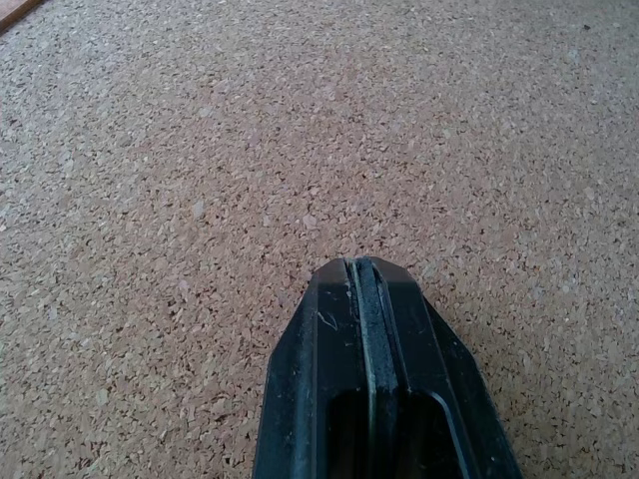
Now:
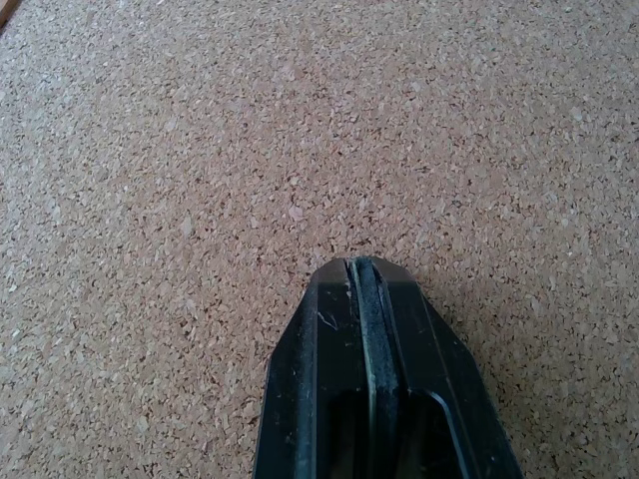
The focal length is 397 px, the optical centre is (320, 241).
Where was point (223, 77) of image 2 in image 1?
[266, 81]
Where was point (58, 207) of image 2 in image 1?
[72, 160]
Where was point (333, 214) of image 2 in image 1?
[346, 230]
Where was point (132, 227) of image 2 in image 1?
[142, 197]
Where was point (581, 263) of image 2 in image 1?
[576, 331]
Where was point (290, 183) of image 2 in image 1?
[309, 192]
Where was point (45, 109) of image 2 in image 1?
[84, 67]
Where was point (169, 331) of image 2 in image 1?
[154, 308]
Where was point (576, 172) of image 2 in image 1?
[582, 245]
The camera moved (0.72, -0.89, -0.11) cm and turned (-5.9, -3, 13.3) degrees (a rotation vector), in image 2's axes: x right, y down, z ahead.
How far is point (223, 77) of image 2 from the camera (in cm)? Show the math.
Same point in image 1: (266, 81)
Lens distortion: small
Corrected for the turn = (266, 81) rotated by (5.9, 3, -13.3) degrees = (243, 49)
Parallax in y = 49 - 77 = -28 px
Pixels from centre = 49 - 241 = -192 px
Depth = (focal length × move down - pixels from centre × move ahead) / parallax = (397 × (-0.89) - (-192) × (-0.11)) / (-28) = (-353.33 - 21.12) / (-28) = -374.45 / (-28) = 13.4 cm
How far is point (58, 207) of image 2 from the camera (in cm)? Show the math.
Same point in image 1: (72, 160)
Lens distortion: small
Corrected for the turn = (72, 160) rotated by (5.9, 3, -13.3) degrees = (79, 177)
Parallax in y = 177 - 207 = -30 px
Pixels from centre = 177 - 241 = -64 px
Depth = (focal length × move down - pixels from centre × move ahead) / parallax = (397 × (-0.89) - (-64) × (-0.11)) / (-30) = (-353.33 - 7.04) / (-30) = -360.37 / (-30) = 12.0 cm
